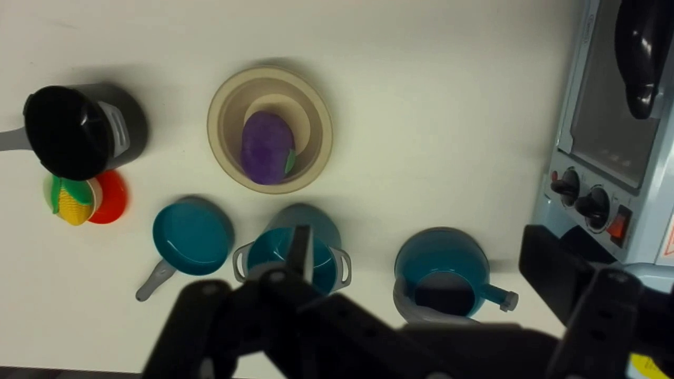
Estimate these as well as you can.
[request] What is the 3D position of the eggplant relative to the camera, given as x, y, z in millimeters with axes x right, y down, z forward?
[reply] (-83, -50, 445)
